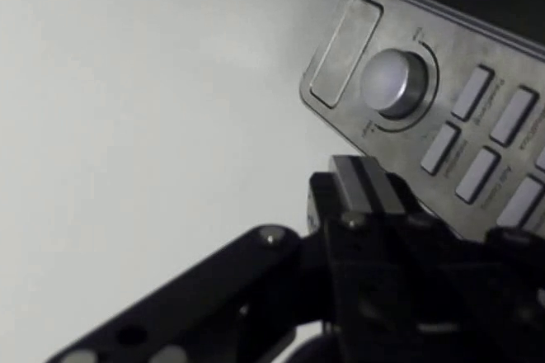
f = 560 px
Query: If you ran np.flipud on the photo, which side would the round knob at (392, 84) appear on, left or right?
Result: Right.
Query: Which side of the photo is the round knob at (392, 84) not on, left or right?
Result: Left.
